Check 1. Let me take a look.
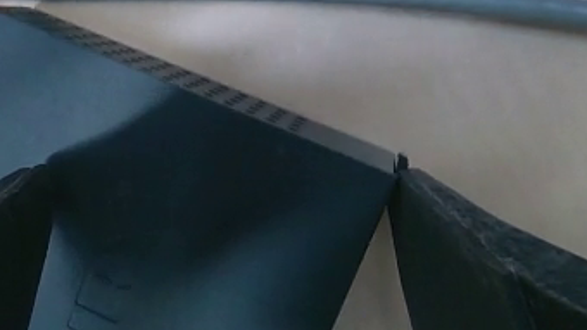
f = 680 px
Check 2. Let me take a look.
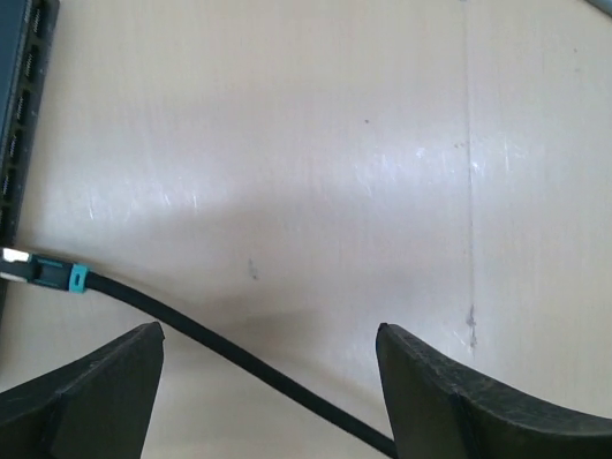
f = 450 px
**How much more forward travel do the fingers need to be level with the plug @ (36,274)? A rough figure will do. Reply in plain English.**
1 inch along the approach axis.

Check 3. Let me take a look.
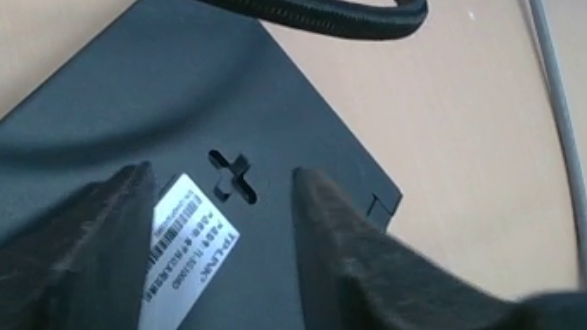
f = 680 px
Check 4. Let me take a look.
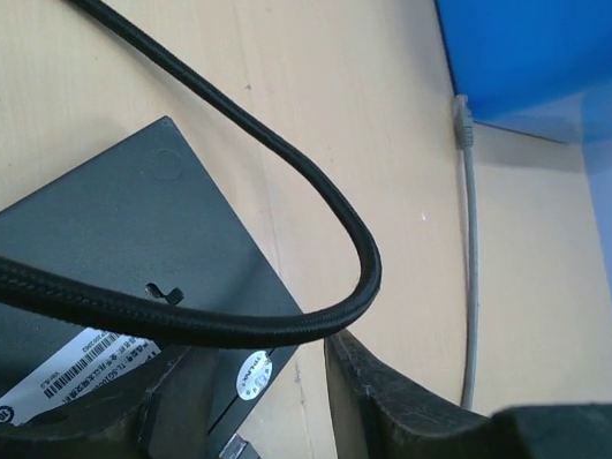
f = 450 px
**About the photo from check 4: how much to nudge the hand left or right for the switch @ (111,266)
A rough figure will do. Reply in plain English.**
Roughly 2 inches left.

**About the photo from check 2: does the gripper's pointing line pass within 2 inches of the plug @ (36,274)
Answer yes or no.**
No

